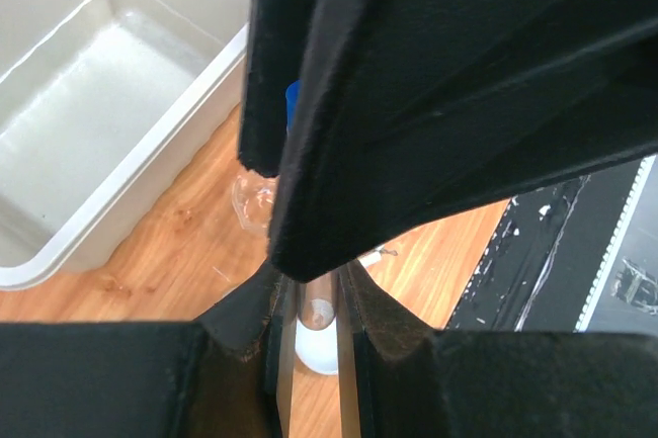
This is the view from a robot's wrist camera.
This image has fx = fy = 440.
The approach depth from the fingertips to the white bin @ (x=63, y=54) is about 30.7 centimetres.
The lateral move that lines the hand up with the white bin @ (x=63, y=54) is 26.4 centimetres to the left.
